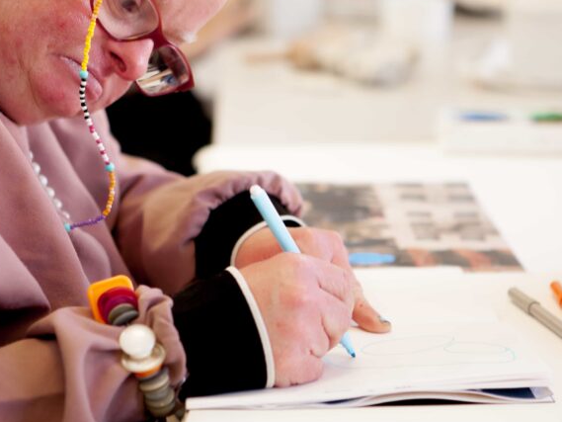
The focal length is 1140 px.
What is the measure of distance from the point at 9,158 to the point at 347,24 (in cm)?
211

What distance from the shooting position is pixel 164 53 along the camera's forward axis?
1182 mm

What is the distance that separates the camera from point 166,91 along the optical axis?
4.13 feet

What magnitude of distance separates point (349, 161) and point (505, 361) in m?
0.84

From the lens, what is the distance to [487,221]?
1494 millimetres

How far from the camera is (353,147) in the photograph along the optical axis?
6.18ft

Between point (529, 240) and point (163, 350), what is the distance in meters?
0.65

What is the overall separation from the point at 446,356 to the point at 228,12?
1.92m

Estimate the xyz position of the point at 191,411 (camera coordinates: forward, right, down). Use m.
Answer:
(0.94, -0.07, 0.16)

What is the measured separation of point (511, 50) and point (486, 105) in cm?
21

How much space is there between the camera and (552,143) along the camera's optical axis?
1.85m

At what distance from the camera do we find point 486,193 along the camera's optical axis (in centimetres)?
163

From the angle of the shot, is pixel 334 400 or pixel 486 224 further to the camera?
pixel 486 224

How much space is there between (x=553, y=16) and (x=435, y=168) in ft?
2.18

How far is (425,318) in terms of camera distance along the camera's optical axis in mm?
1116

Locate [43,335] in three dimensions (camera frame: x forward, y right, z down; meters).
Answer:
(0.92, -0.19, 0.10)

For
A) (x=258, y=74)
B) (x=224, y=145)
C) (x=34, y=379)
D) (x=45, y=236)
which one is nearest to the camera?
(x=34, y=379)

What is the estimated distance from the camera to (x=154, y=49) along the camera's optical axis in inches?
45.3

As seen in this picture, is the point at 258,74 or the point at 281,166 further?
the point at 258,74

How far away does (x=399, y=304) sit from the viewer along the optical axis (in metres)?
1.16

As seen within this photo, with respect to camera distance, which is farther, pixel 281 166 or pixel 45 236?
pixel 281 166

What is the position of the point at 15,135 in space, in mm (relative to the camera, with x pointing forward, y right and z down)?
(1175, -274, -77)

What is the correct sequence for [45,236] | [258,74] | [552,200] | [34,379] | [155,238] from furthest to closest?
1. [258,74]
2. [552,200]
3. [155,238]
4. [45,236]
5. [34,379]
